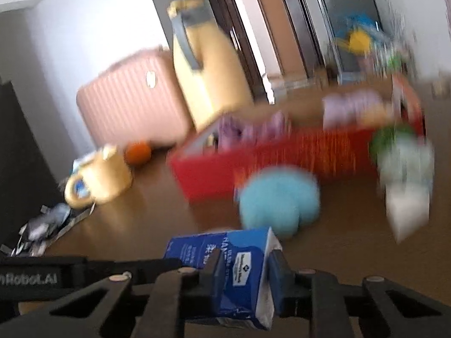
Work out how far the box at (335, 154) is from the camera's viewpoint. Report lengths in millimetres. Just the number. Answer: 334
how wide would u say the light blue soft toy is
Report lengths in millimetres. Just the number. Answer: 82
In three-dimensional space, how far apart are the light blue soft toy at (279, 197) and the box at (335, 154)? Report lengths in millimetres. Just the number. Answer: 85
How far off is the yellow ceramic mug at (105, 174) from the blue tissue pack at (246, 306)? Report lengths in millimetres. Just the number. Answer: 514
